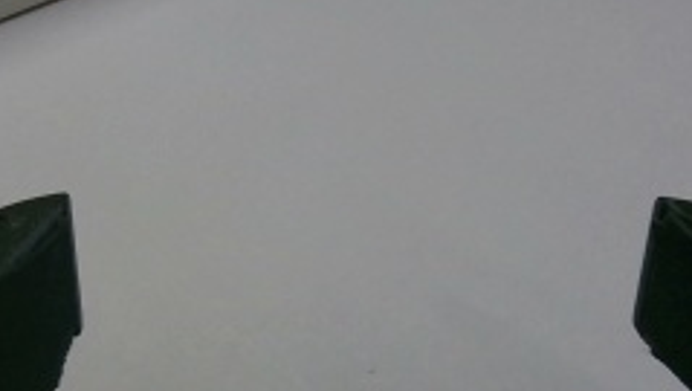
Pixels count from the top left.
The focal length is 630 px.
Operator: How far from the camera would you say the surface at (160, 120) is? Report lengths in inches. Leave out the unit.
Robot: 11.3
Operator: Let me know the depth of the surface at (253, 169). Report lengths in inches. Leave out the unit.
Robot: 10.2
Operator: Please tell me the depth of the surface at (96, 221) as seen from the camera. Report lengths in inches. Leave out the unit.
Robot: 9.4
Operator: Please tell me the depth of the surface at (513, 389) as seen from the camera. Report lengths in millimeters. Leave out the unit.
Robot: 183
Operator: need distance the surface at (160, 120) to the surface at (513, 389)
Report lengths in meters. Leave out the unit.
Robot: 0.192
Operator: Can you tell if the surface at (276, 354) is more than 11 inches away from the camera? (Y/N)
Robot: N.
